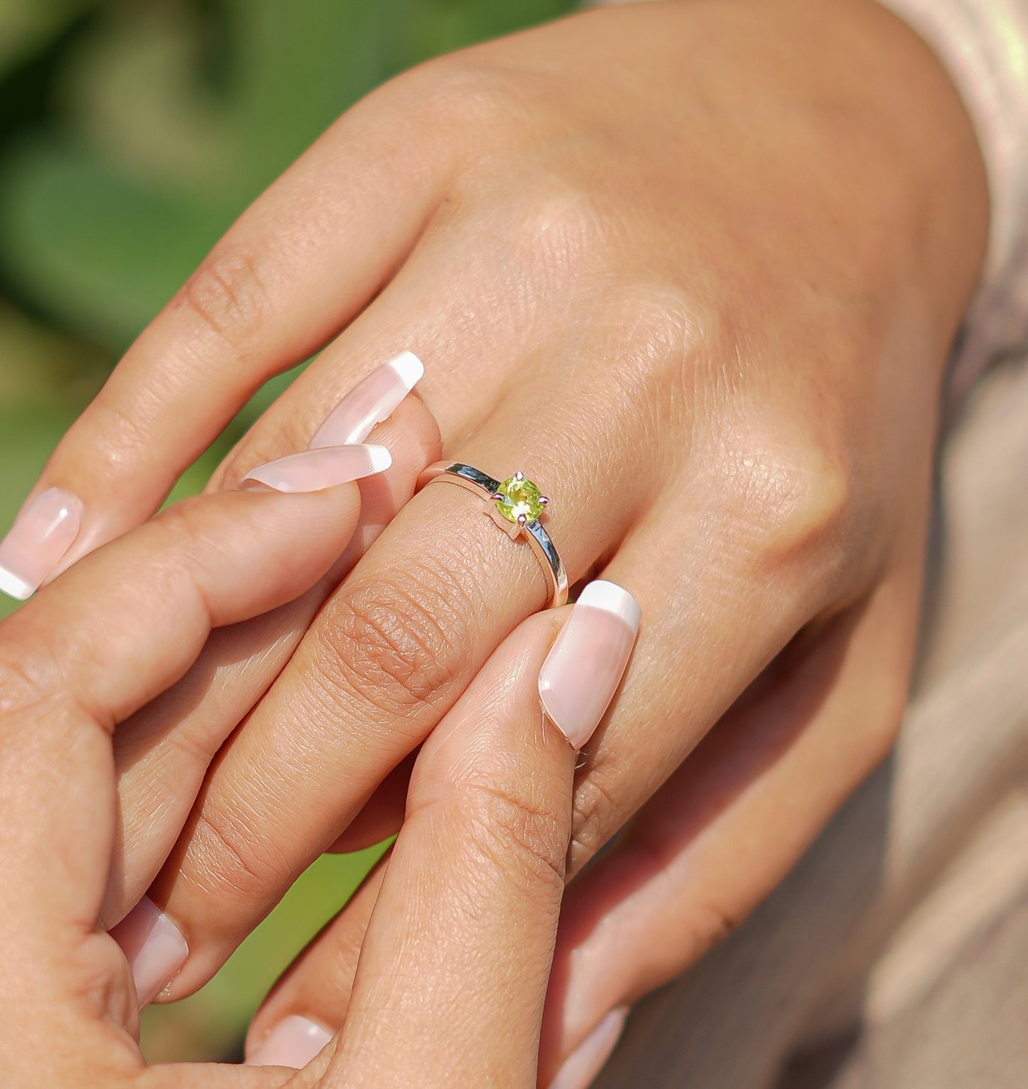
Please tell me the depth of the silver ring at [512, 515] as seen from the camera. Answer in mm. 146 millimetres.
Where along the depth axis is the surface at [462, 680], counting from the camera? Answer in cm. 14.6 centimetres.
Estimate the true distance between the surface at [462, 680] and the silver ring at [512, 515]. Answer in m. 0.017 metres.
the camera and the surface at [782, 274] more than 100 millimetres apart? Yes.
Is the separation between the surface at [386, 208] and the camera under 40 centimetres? Yes.
